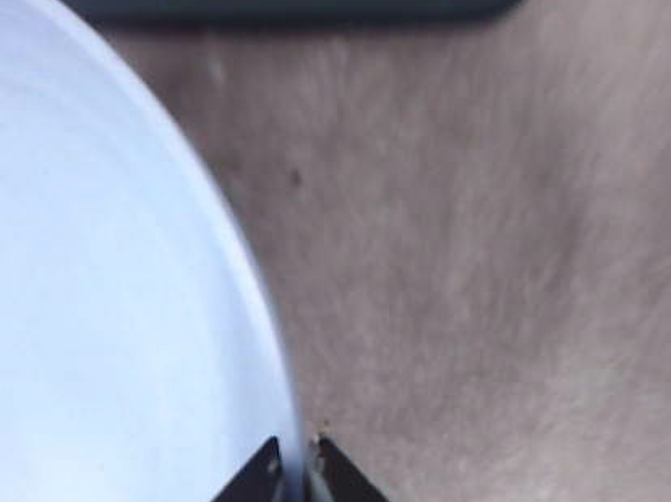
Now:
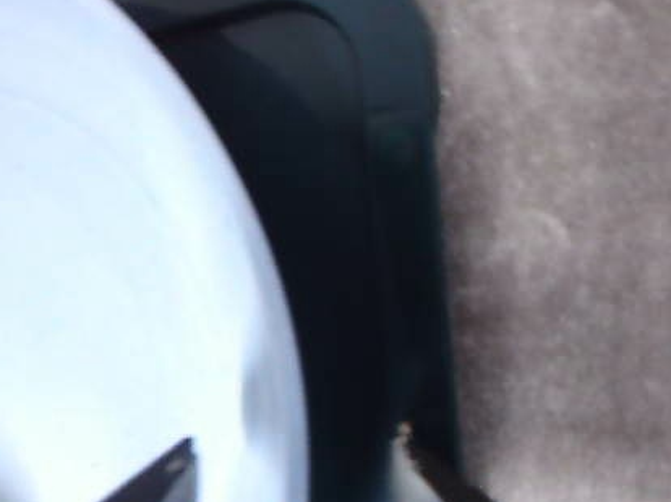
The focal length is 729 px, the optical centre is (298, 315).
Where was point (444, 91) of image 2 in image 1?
out of view
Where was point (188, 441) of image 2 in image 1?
on the gripper
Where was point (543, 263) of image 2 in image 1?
out of view
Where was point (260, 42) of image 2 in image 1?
out of view
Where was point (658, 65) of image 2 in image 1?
out of view
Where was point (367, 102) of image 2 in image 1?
out of view
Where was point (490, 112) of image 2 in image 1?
out of view
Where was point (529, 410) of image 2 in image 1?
out of view
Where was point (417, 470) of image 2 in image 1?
on the gripper
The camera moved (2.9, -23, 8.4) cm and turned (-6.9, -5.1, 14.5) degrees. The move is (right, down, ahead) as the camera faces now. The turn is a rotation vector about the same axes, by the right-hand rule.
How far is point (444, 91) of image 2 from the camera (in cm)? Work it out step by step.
Same point in image 1: out of view, so can't triangulate
Estimated depth ≈ 13.7 cm
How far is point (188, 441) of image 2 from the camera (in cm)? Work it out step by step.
Same point in image 1: it moves with the camera, so can't triangulate
Estimated depth ≈ 12.6 cm
